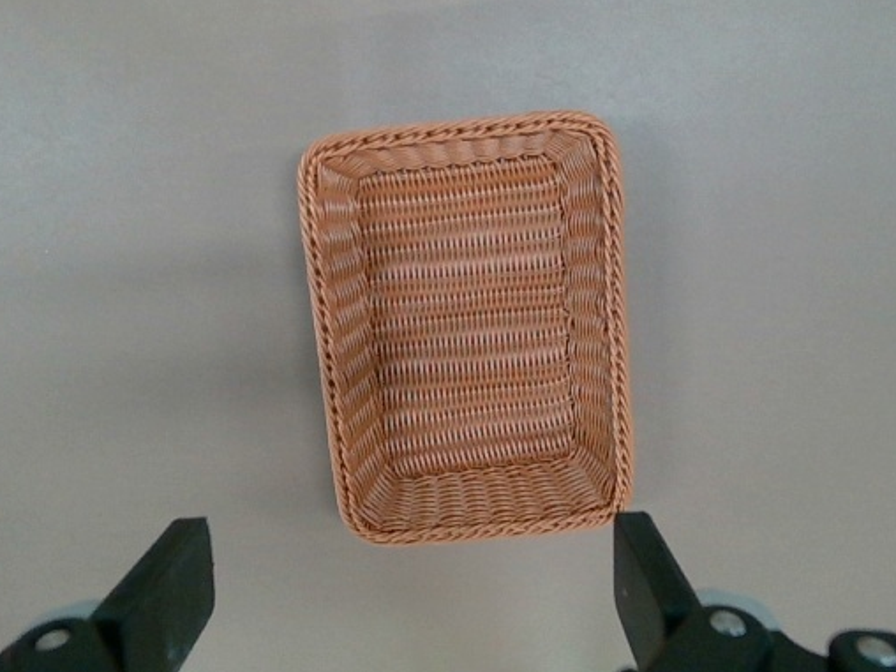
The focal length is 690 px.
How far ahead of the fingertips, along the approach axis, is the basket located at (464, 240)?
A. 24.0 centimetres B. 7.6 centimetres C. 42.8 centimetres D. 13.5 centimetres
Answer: C
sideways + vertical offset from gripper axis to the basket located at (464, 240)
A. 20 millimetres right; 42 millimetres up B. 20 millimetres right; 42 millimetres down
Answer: A
